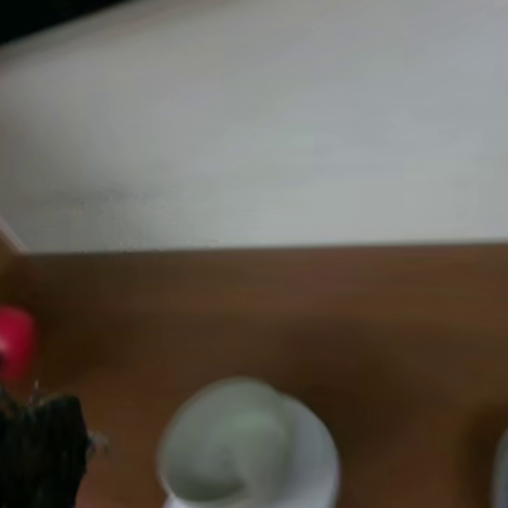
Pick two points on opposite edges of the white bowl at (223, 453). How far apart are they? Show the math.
True span ~ 11.6 cm
Opposite edges: (161, 443), (291, 443)
Apparent span = 291 - 161 = 130 px
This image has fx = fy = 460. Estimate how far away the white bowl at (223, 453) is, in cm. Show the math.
Distance from the camera = focal length * true span / apparent span = 460 * 11.6 / 130 = 41.0 cm
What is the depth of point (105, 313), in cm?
74.2
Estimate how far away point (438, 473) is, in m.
0.40
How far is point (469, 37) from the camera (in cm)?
48.0
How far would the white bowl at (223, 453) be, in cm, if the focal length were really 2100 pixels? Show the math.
Distance from the camera = focal length * true span / apparent span = 2100 * 11.6 / 130 = 187.4 cm
